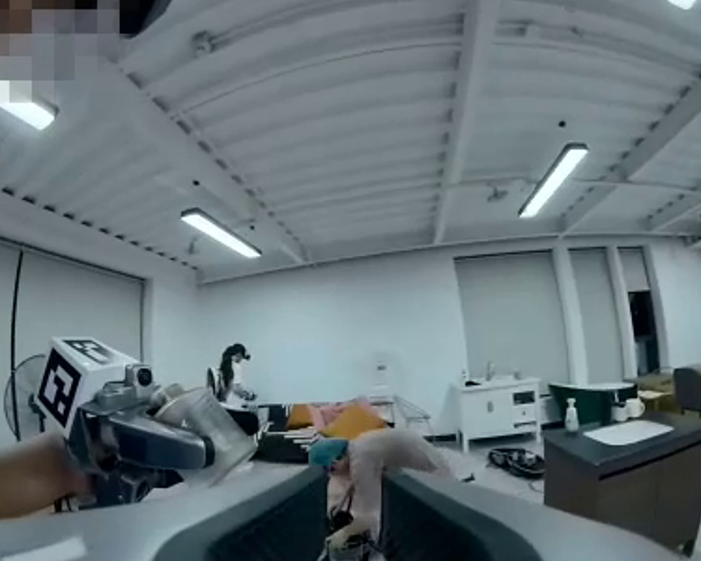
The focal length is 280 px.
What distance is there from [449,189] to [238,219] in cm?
229.8

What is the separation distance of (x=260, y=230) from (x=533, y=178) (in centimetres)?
319.6

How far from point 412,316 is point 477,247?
143.7 centimetres

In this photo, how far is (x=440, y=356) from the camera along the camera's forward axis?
3672 mm

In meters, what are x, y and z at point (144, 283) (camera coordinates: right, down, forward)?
(-3.075, -0.067, 3.778)

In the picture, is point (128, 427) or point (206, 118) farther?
point (206, 118)

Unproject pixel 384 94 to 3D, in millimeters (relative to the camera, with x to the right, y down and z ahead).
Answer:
(221, -1277, 1834)

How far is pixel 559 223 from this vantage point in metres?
3.64

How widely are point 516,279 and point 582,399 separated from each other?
191.3 cm

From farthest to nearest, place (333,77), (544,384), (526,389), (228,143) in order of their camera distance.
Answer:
(544,384)
(526,389)
(228,143)
(333,77)

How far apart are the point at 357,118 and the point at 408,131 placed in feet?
1.38

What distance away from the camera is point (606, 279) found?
364.7cm

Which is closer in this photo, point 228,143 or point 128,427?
point 128,427

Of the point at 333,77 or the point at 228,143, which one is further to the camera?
the point at 228,143

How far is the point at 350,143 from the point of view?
228.9cm

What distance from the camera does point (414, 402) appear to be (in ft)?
11.60

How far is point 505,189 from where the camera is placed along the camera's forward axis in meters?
2.50

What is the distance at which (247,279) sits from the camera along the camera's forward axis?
4.59 meters

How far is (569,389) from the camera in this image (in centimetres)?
270.1

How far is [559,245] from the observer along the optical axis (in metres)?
3.81

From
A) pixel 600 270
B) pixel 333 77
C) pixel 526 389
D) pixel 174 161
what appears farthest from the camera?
pixel 600 270

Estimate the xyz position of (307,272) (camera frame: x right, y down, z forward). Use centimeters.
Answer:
(-66.3, -13.8, 441.0)

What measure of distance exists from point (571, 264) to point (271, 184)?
425.5 centimetres
